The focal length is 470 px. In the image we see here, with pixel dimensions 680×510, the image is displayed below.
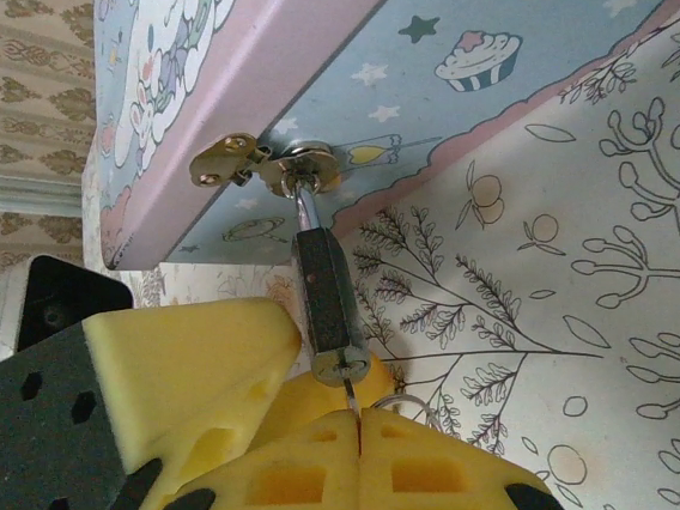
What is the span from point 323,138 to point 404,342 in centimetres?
7.2

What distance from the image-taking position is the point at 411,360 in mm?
146

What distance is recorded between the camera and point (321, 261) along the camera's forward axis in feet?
0.336

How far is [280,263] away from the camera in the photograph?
19.5cm

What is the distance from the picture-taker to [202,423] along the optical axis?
0.087 meters

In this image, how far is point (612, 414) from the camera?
3.82 inches

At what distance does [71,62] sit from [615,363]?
2.123 ft

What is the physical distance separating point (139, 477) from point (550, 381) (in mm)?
89

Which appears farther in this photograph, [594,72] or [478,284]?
[478,284]

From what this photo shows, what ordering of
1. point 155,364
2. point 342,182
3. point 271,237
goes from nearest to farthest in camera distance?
point 155,364 < point 342,182 < point 271,237

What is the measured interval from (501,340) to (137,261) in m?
0.113

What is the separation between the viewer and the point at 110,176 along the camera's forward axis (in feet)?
0.516

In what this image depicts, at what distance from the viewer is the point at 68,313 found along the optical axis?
6.25 inches

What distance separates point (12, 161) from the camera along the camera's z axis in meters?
0.700

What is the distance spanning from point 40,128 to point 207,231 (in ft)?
2.129

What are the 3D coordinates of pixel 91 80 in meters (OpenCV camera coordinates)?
(-0.311, -0.218, 0.590)

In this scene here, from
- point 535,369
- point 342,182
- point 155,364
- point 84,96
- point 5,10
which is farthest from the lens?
point 84,96

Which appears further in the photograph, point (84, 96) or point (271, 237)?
point (84, 96)

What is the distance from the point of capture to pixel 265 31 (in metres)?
0.077

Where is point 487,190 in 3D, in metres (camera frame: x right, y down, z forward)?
(0.040, -0.017, 0.125)

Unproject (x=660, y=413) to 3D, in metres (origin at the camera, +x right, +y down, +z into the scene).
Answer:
(0.064, 0.031, 0.090)

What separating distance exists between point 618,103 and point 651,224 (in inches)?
1.08

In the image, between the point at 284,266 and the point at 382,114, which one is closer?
the point at 382,114
